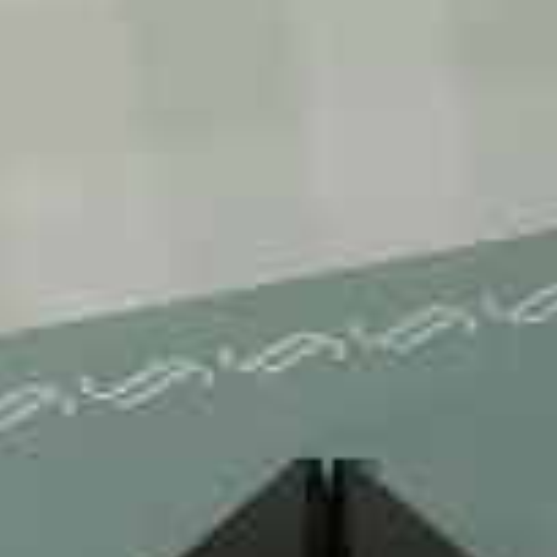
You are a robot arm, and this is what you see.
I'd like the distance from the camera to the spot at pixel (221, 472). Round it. about 13 in
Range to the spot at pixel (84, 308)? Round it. about 13 in
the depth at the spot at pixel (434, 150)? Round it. about 13 in
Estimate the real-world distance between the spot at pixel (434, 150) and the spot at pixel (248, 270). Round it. about 2 in
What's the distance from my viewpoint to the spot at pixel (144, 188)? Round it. about 13 in
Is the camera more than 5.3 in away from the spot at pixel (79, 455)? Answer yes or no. yes
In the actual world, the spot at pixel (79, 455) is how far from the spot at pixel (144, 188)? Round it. about 3 in
